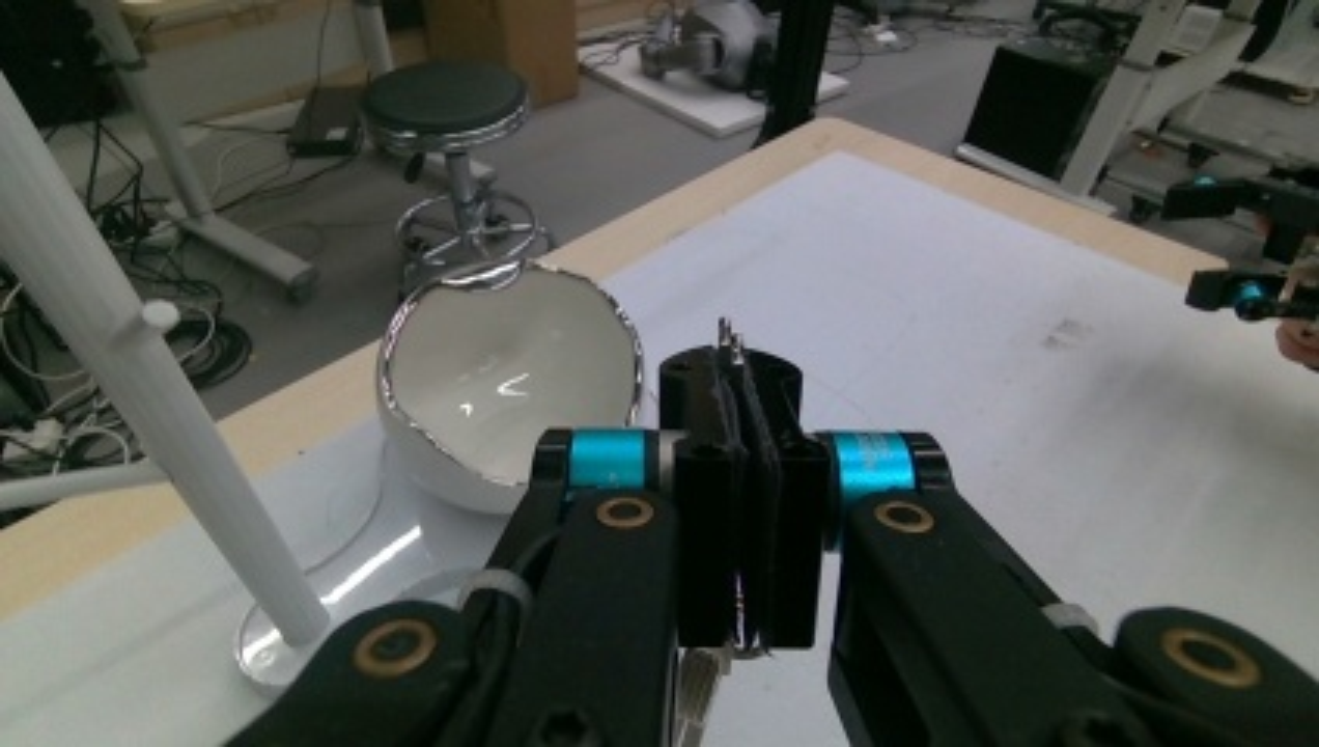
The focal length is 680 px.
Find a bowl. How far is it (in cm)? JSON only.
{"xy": [511, 353], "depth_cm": 39.3}
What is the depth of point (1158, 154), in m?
2.08
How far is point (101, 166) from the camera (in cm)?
190.1
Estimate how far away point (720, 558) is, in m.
0.08
